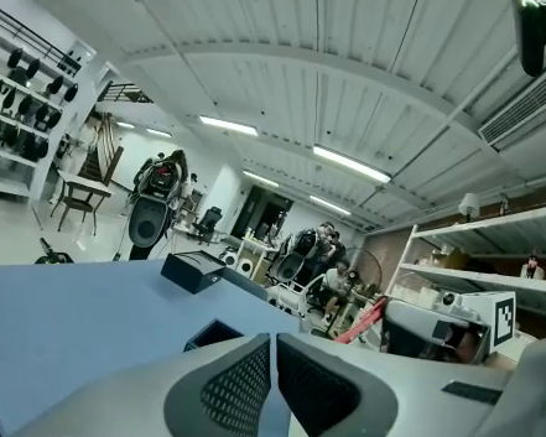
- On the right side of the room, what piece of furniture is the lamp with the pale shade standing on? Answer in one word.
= Shelf
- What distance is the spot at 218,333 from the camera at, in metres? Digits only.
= 0.25
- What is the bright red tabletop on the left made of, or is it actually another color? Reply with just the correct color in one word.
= Blue
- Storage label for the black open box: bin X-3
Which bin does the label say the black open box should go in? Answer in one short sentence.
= It should go in bin X-3.
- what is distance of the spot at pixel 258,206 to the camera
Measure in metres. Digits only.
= 4.86
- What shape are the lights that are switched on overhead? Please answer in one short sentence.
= They are long, thin rectangles.
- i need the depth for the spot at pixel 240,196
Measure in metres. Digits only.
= 4.87
